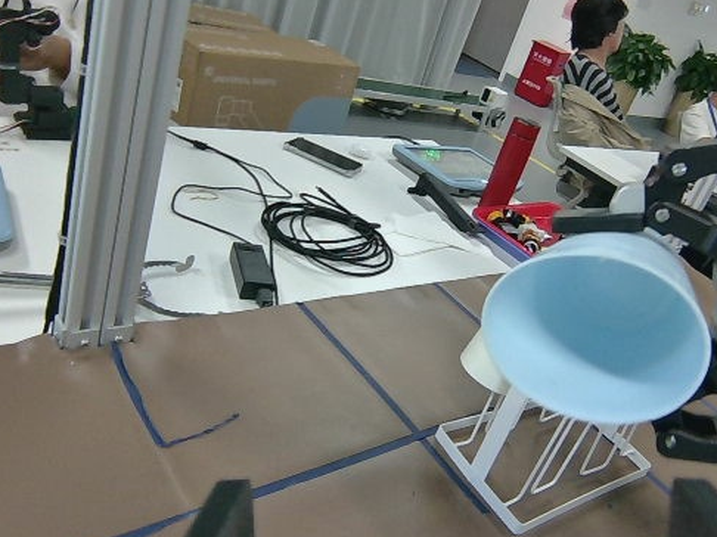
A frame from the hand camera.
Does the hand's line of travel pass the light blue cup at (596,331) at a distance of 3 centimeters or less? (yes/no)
No

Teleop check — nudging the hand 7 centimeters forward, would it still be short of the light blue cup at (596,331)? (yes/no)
Yes

